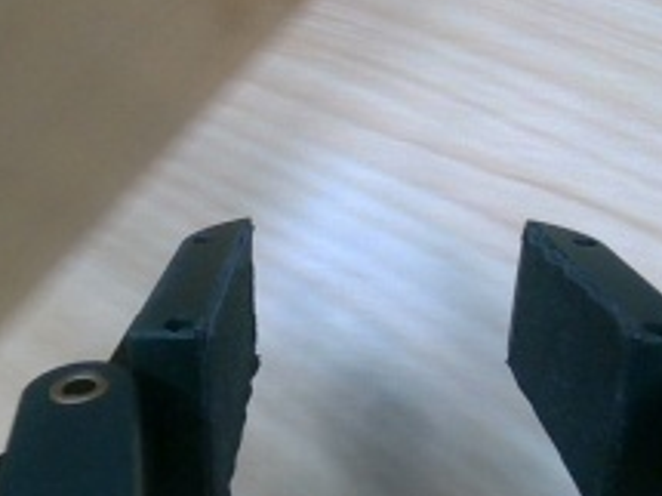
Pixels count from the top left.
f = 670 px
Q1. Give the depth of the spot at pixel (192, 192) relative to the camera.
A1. 6 in, roughly.

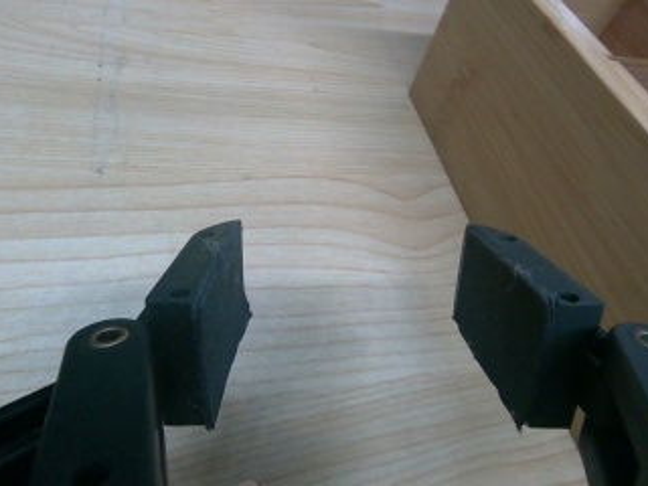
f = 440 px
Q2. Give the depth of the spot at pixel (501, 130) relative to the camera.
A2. 6 in, roughly.

